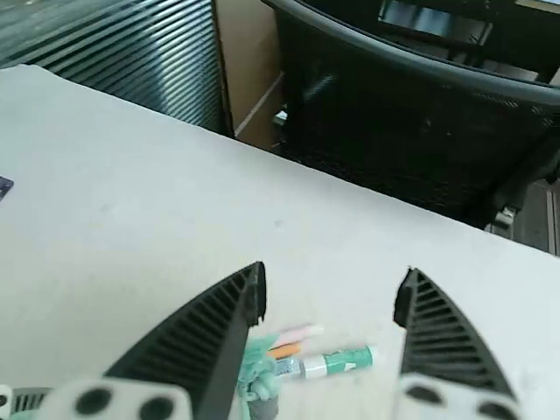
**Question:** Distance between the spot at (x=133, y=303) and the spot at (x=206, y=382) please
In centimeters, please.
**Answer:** ~38.1 cm

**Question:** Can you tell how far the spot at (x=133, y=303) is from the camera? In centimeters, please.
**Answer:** ~42.5 cm

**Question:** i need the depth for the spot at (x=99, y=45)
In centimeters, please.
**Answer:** ~90.8 cm

